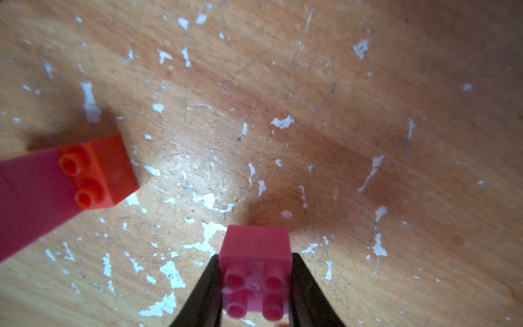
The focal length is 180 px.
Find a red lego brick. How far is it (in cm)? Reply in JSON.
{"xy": [255, 253], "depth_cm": 7.5}
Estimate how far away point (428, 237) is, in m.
0.108
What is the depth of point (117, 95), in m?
0.097
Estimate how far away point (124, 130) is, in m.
0.102
